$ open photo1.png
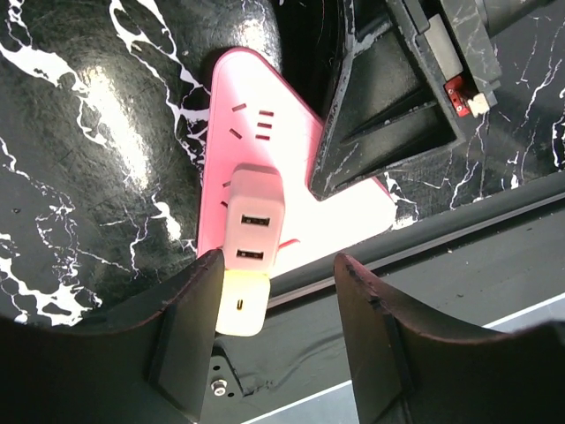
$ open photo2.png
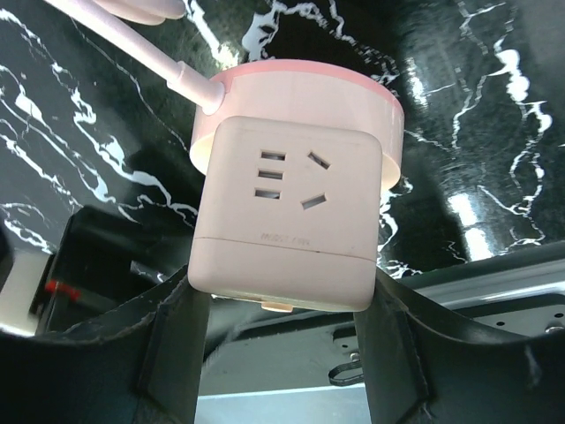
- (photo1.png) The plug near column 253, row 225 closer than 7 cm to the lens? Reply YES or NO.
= NO
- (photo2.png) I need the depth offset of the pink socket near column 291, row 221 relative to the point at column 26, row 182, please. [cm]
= -17
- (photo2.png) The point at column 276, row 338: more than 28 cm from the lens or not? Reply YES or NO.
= YES
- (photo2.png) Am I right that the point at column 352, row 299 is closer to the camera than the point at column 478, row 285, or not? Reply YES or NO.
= YES
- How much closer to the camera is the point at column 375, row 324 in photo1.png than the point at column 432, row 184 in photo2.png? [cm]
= 13
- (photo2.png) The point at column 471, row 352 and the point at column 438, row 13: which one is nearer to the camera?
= point at column 471, row 352
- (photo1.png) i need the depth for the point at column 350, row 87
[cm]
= 16
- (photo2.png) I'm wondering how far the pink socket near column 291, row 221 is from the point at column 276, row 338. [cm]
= 30
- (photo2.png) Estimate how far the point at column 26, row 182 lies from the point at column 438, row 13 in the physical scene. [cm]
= 32
